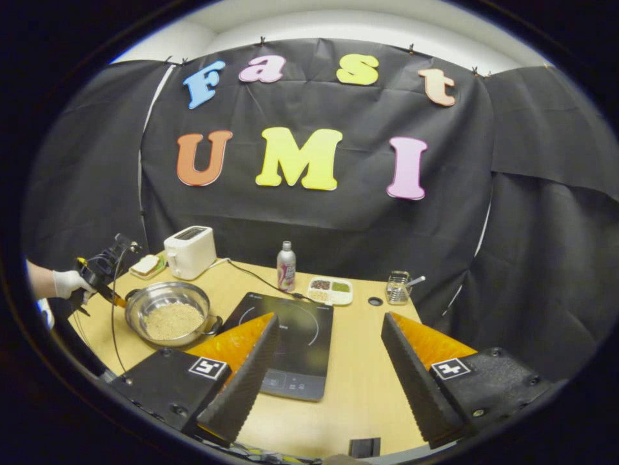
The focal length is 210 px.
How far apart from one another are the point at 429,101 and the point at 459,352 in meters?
1.081

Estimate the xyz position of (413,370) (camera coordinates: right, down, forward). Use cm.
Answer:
(4.8, 7.5, 6.8)

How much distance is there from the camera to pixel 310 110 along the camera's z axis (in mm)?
771

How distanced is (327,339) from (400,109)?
3.349 ft

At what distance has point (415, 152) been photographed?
0.740 meters

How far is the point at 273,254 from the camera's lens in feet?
3.143

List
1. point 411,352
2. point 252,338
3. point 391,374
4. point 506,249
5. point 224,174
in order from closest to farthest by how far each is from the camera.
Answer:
point 411,352 < point 252,338 < point 391,374 < point 506,249 < point 224,174

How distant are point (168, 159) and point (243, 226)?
645 millimetres

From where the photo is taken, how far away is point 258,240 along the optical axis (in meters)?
0.948

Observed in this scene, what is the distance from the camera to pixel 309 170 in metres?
0.843

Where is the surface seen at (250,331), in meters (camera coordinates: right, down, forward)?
(-0.039, 0.071, 0.116)

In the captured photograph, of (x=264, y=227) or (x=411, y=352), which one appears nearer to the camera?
(x=411, y=352)

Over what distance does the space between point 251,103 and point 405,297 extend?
115.6 centimetres

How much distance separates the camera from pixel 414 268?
877 millimetres

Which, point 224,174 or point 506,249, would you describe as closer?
point 506,249

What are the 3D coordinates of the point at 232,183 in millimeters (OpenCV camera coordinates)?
(-358, -257, 889)

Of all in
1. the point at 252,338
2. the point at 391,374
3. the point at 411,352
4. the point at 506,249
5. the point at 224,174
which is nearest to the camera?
the point at 411,352

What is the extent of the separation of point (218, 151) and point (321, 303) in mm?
871

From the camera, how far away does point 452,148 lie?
2.280ft

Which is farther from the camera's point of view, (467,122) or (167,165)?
(167,165)

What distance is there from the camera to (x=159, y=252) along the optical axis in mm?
1040

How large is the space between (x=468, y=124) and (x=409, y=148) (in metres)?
0.389

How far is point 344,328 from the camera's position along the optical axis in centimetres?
52.8
